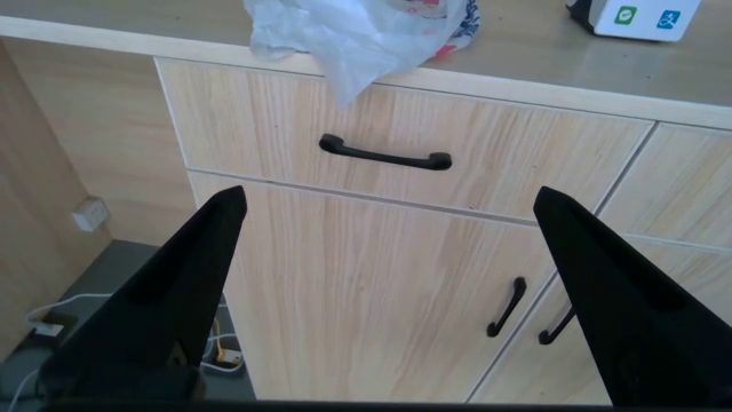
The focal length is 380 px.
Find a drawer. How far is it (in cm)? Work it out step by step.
Location: (255, 116)
Endpoints: (173, 114), (618, 174)
Apparent size = sqrt((618 - 173)**2 + (174 - 114)**2) = 449 px
Real size ~ 43.3 cm
Depth = focal length * real size / apparent size = 380 * 43.3 / 449 = 36.6 cm
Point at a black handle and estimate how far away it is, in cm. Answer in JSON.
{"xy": [438, 161], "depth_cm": 35.4}
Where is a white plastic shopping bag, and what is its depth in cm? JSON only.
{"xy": [370, 39], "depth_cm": 27.1}
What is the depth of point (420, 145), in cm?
35.8
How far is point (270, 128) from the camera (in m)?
0.37
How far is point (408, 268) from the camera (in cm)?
47.9
